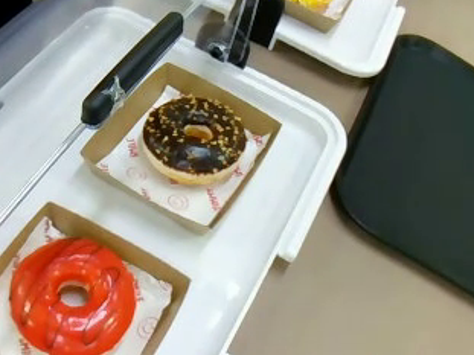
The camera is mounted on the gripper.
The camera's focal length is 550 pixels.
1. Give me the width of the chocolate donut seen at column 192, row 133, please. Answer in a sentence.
A gripper closing on the chocolate donut seen at column 192, row 133 needs an opening of about 9.2 centimeters.
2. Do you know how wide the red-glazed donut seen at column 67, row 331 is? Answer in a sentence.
From the image, the width of the red-glazed donut seen at column 67, row 331 is estimated at 9.0 centimeters.
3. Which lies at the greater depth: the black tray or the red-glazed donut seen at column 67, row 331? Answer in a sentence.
Comparing the black tray with the red-glazed donut seen at column 67, row 331, the object at greater depth is the black tray.
